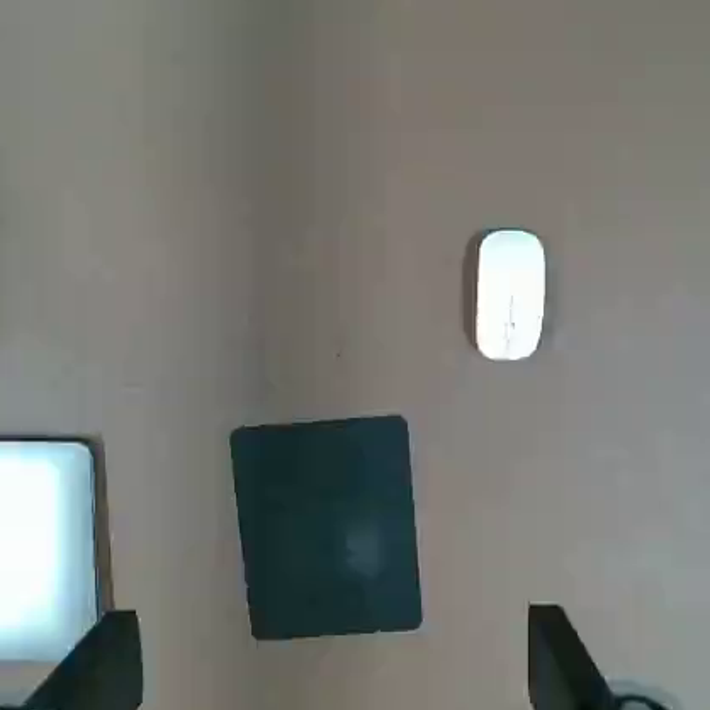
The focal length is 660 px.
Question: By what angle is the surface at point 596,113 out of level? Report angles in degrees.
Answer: Roughly 0°

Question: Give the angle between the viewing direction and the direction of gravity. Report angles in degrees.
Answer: Roughly 5°

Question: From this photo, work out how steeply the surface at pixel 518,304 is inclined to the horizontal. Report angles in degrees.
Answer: Roughly 1°

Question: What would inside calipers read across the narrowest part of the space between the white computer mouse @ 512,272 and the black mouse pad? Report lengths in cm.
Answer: Roughly 9.4 centimetres

